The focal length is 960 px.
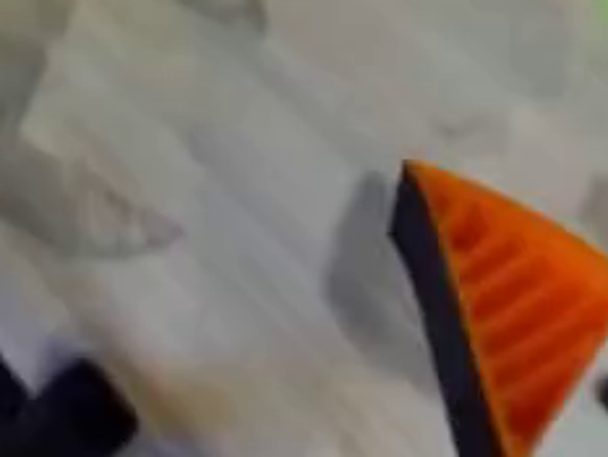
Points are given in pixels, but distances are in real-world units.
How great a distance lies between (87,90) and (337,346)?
0.168m

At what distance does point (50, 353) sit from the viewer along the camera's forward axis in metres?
0.468

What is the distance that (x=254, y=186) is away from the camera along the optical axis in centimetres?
42.3

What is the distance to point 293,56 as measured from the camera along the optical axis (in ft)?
1.353

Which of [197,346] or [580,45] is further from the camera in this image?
[197,346]

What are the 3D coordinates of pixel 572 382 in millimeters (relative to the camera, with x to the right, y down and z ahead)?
(30, 17, 115)

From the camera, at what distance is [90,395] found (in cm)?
44.5

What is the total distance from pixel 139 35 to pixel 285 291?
0.136 metres

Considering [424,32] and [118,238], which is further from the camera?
[118,238]

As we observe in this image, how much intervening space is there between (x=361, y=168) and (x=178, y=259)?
0.096 meters

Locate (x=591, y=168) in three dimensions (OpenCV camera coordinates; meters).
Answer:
(0.105, -0.023, 0.377)

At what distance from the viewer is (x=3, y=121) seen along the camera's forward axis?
18.38 inches

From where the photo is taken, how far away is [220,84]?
425 millimetres

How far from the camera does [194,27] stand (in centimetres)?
42.7

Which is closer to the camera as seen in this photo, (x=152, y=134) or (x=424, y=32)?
(x=424, y=32)

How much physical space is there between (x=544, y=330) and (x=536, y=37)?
27.6 centimetres

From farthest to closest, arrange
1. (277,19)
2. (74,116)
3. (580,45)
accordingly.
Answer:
(74,116)
(277,19)
(580,45)

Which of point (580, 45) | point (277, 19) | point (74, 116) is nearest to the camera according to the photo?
point (580, 45)

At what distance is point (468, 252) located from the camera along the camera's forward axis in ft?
0.448

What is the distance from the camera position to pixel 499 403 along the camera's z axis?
0.113 m

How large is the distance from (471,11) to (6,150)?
9.26 inches

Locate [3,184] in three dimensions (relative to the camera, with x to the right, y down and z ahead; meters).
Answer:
(-0.152, -0.022, 0.470)

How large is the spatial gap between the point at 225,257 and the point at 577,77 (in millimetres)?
164
